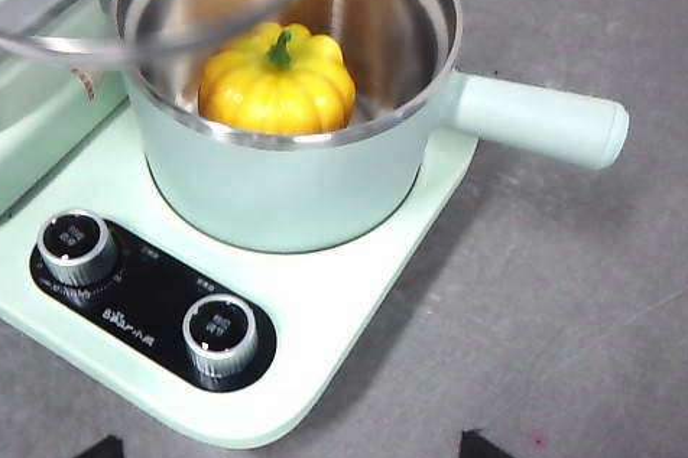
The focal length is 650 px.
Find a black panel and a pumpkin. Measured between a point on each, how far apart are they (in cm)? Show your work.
Black panel: at (155, 304), depth ≈ 31.5 cm
Pumpkin: at (278, 84), depth ≈ 32.0 cm
Gap across the image ≈ 12.3 cm
Depth gap = 32.0 − 31.5 = 0.5 cm
Straight-line distance = √(gap across the image² + depth gap²) = √(12.3² + 0.5²) = 12.3 cm
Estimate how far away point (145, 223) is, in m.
0.339
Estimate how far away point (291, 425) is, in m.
0.296
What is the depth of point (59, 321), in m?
0.310
